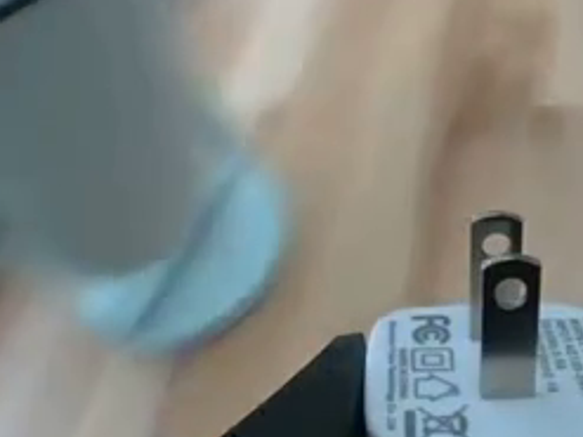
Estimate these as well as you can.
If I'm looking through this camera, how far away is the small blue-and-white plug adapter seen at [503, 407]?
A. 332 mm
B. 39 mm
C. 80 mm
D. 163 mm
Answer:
C.
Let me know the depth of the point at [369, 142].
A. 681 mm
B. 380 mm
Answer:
B.
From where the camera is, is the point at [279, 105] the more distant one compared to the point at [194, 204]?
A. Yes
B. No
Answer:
A.
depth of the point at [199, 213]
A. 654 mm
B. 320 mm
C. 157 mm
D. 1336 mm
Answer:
B.
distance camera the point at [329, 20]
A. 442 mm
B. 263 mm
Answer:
A.
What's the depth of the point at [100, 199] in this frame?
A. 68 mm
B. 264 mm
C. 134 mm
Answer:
B.
